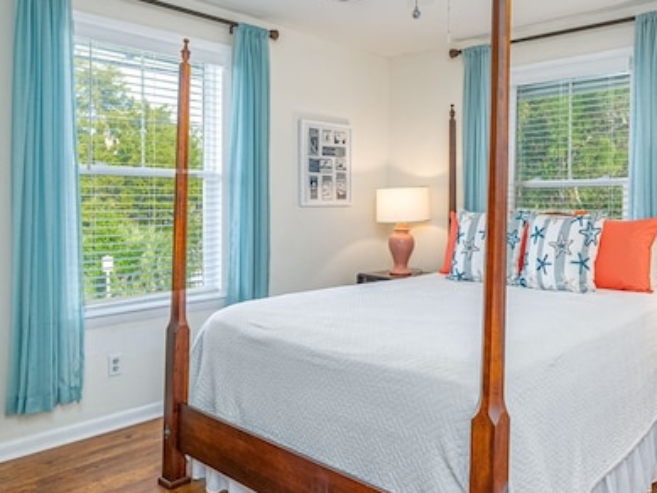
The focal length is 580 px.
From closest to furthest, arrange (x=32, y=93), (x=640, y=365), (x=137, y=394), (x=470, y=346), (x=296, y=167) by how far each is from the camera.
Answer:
(x=470, y=346) < (x=640, y=365) < (x=32, y=93) < (x=137, y=394) < (x=296, y=167)

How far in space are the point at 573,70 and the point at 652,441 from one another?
2.34m

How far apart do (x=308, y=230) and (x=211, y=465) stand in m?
2.16

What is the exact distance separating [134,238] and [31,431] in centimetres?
110

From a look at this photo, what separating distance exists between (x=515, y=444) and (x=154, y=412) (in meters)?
2.56

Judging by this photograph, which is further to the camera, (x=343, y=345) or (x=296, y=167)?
(x=296, y=167)

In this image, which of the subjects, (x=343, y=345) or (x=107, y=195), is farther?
(x=107, y=195)

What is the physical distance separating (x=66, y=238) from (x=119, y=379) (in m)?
0.88

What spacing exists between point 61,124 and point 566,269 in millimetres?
2729

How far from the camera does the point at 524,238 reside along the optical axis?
3286 mm

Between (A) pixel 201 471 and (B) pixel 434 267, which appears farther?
(B) pixel 434 267

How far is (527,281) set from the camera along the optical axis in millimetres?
3166

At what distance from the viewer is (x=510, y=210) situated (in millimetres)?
3974

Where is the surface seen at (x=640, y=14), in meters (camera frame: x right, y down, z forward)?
(1.86, -1.38, 3.22)

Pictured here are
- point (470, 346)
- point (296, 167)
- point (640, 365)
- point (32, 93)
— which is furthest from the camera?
point (296, 167)

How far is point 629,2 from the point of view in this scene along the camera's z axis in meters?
3.27

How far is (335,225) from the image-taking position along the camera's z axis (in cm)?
451

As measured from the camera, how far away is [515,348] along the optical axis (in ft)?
6.28

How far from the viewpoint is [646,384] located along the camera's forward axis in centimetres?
246

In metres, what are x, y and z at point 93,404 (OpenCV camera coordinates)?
(-1.27, 0.85, 3.37)

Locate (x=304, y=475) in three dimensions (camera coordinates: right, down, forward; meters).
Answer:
(-0.07, 0.77, 2.05)

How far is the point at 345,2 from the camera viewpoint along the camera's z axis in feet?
11.5

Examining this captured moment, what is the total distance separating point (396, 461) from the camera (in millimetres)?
1791
